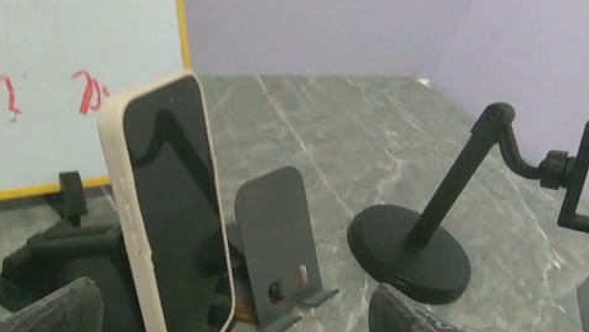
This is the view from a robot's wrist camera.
- is the phone stand at 277,272 closer to the camera than the cream-cased phone at 154,131 or farther? one word please
- farther
- is the robot hand on the right or left of the cream-cased phone at 154,131 in this shot?
- right
- Looking at this image, would you say the round-based stand at 424,271 sits more than 170 mm from the gripper's fingertips in a direct line? Answer yes or no.
- yes
- Versus the phone stand at 277,272, is the round-based stand at 424,271 further right or further left in the image?
- right
